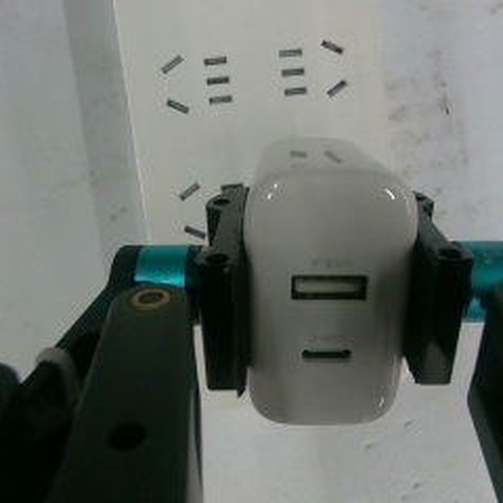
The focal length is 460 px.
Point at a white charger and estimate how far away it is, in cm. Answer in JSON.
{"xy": [330, 206], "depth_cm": 9.0}
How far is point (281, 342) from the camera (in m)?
0.098
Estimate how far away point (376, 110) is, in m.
0.153
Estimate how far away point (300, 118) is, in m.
0.152
